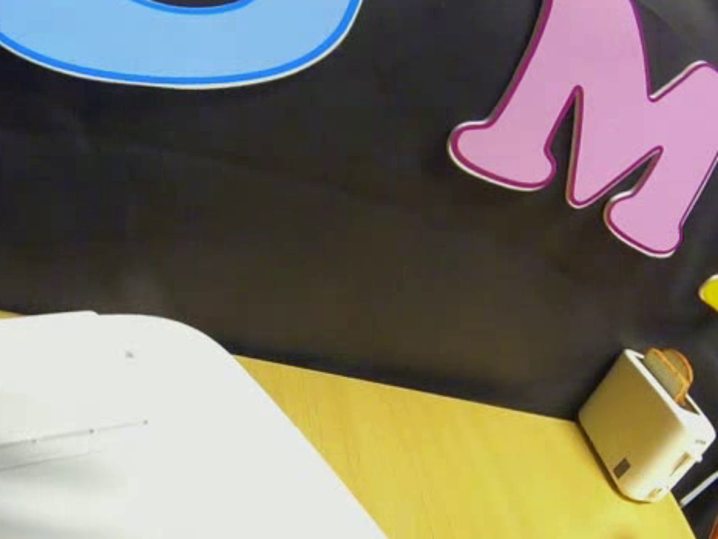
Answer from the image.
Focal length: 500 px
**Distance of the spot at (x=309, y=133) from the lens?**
Maybe 380 millimeters.

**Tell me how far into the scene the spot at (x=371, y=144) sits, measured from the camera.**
I'd say 396 millimeters.

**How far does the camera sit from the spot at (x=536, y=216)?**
474 millimeters, roughly.

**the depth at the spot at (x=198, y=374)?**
Its depth is about 246 millimeters.

